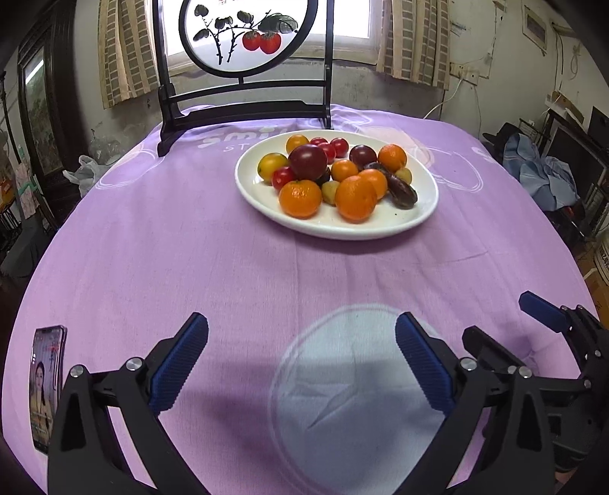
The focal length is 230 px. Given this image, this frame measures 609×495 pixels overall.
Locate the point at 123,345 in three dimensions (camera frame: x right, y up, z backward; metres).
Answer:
(-0.157, -0.084, -0.150)

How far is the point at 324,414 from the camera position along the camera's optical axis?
0.425 ft

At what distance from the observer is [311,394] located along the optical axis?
0.458 ft

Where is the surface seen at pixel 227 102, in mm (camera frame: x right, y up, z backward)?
(-347, 700, -913)

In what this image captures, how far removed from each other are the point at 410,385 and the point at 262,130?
0.470 meters

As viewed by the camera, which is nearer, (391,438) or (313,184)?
(391,438)

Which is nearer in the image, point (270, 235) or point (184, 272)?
point (184, 272)

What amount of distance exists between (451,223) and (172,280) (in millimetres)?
328

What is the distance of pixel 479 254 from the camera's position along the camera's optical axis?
222 millimetres

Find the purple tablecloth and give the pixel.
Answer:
(213, 244)

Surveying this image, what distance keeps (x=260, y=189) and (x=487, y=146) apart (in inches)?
53.40

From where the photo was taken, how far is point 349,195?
21.9 centimetres

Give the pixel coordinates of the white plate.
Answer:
(426, 206)

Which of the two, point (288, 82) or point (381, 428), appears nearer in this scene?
point (381, 428)

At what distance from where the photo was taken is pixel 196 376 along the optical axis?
0.144 metres

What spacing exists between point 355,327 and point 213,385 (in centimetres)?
11.7

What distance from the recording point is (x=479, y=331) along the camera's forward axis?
0.345 feet

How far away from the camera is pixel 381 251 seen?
225 mm

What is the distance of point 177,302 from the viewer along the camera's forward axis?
18.4 centimetres
